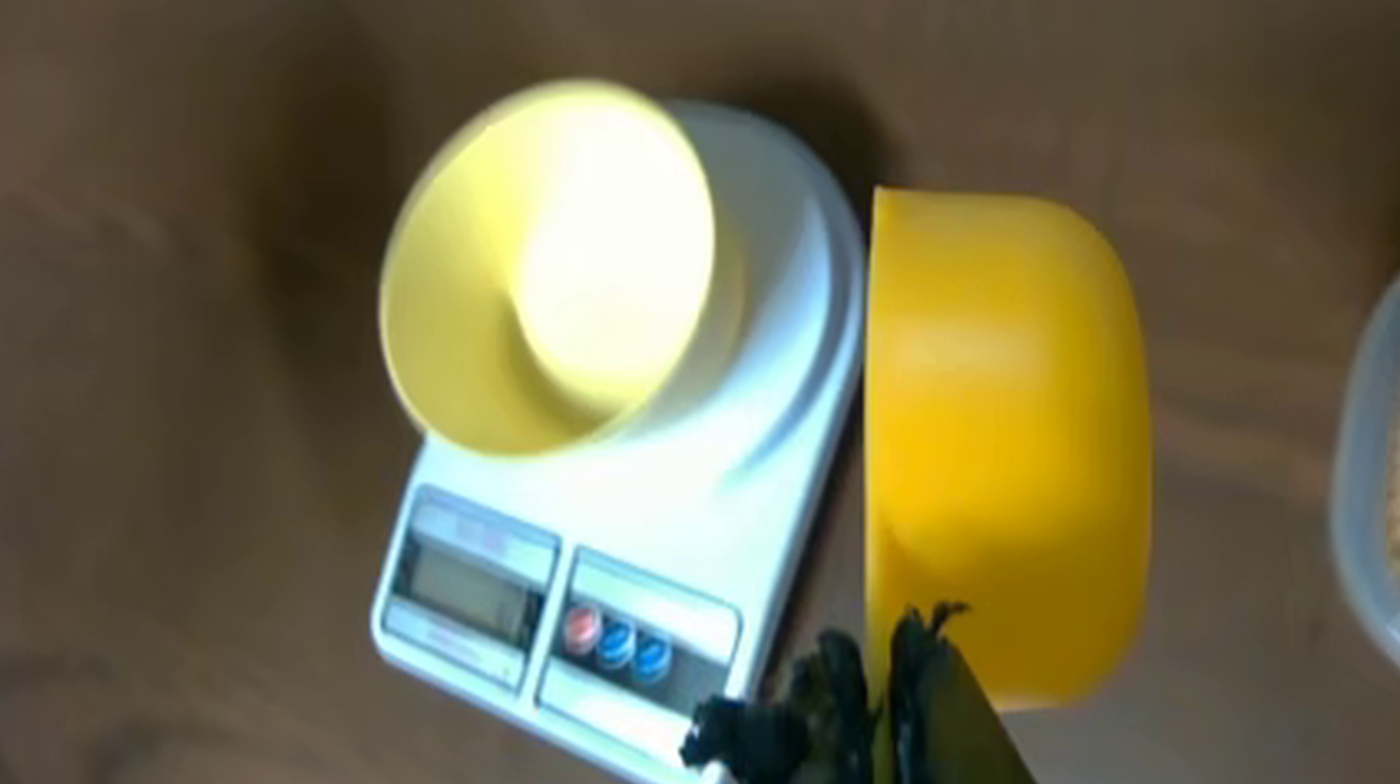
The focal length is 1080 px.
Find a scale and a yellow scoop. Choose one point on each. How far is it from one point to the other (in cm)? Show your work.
Scale: pixel (587, 570), depth: about 36.3 cm
Yellow scoop: pixel (1007, 395), depth: about 11.1 cm
Gap across the image: about 12.6 cm
Depth gap = 36.3 - 11.1 = 25.2 cm
Distance = sqrt(gap across the image^2 + depth gap^2) = sqrt(12.6^2 + 25.2^2) = 28.2 cm
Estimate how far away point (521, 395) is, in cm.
35.7
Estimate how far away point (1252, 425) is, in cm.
32.6
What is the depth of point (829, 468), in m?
0.365
